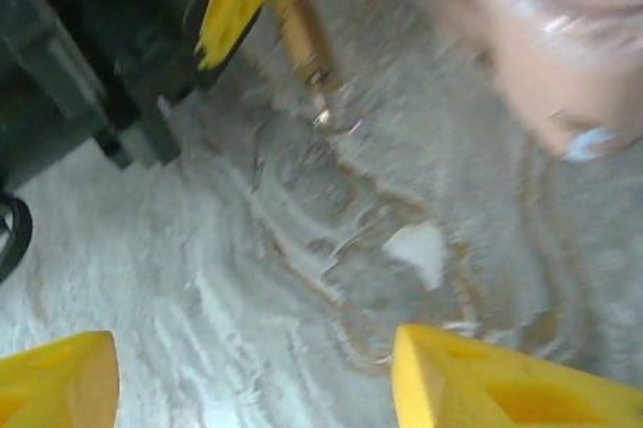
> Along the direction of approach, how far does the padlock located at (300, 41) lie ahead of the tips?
Something like 9.6 cm.
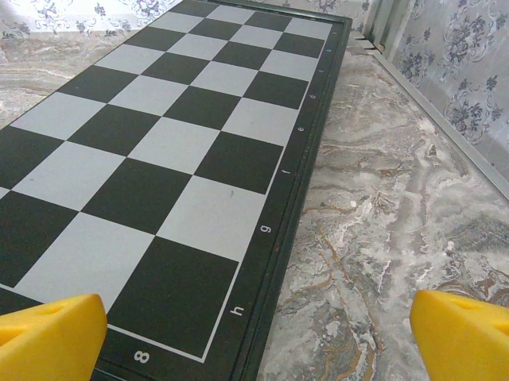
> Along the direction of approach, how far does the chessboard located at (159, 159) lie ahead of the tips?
Something like 9.2 cm.
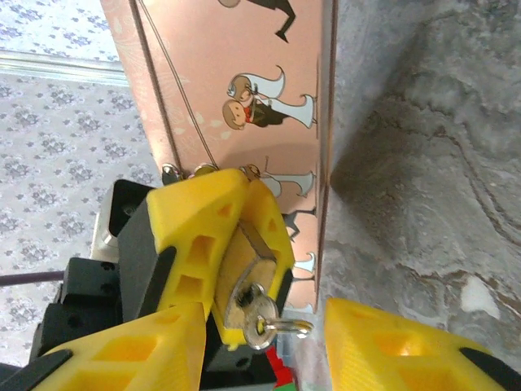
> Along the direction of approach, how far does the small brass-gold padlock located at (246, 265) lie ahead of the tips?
Something like 1.2 cm.
